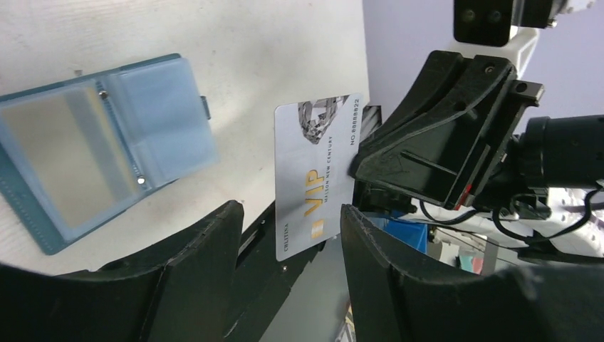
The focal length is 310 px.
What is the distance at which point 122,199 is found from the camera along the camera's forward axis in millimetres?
240

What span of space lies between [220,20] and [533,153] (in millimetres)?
309

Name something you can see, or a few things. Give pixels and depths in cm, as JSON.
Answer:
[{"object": "tan-gold card", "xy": [67, 160], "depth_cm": 20.6}]

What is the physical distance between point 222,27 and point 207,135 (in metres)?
0.122

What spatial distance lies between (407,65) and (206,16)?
51.2 centimetres

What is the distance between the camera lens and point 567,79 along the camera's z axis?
0.560 m

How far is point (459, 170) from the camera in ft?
0.656

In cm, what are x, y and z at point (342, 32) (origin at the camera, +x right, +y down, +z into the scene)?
(7.8, -26.1, 56.3)

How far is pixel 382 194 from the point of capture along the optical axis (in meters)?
0.490

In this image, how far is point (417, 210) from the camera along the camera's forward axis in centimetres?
48.0

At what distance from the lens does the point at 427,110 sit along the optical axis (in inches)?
7.79

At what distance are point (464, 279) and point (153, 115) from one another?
25.8 cm

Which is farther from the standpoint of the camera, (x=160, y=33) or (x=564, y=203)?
(x=564, y=203)

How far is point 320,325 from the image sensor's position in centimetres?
57.3

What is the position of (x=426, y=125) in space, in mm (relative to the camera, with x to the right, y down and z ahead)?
(74, -29, 182)

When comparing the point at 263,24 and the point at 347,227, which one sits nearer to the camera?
the point at 347,227

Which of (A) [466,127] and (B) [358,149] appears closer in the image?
(B) [358,149]

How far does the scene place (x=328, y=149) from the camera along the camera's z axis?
158 mm
